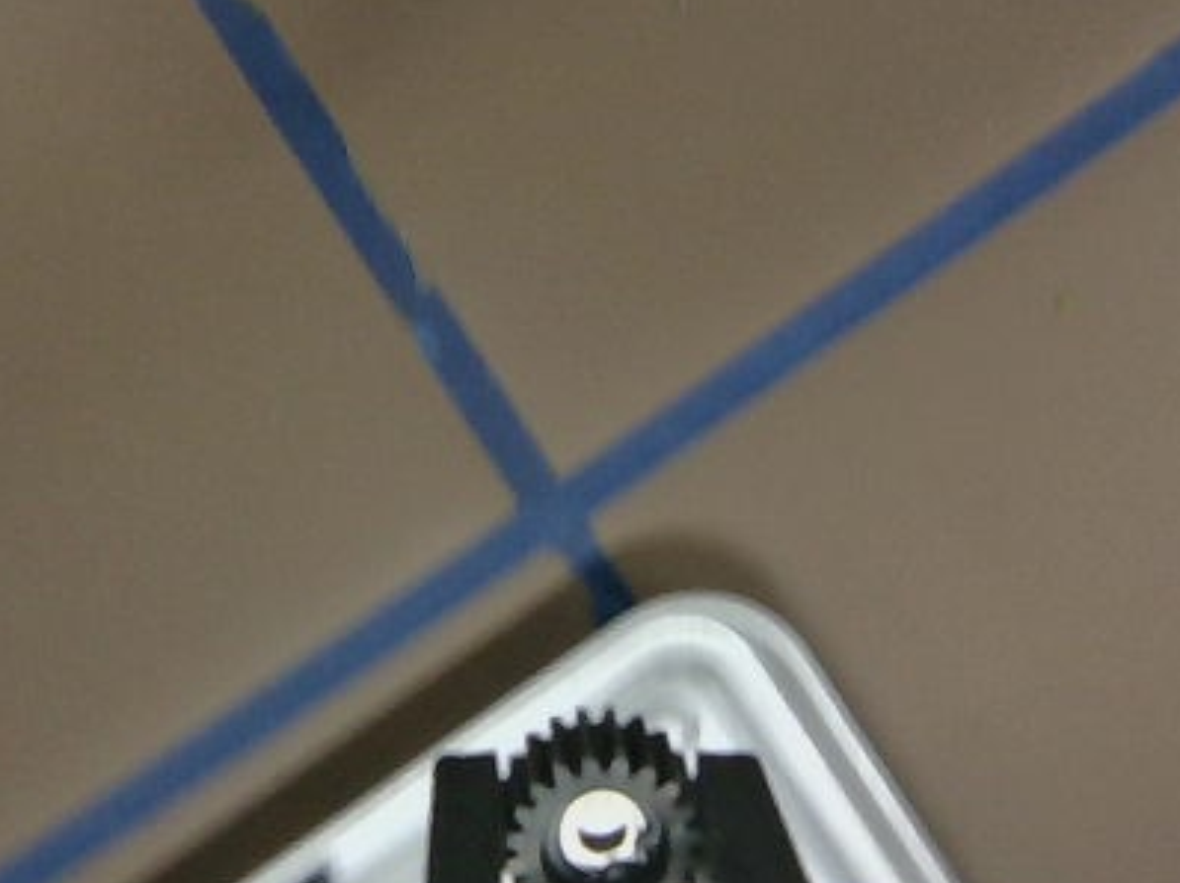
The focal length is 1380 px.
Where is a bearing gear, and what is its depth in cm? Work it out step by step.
Location: (597, 786)
Edge pixels: (512, 826), (693, 820)
Apparent size = √((693 − 512)² + (826 − 820)²) = 181 px
Actual size ≈ 1.9 cm
Distance from the camera = focal length × actual size / apparent size = 1380 × 1.9 / 181 = 14.5 cm
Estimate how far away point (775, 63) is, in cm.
28.0
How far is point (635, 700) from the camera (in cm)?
29.0
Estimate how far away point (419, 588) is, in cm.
28.5
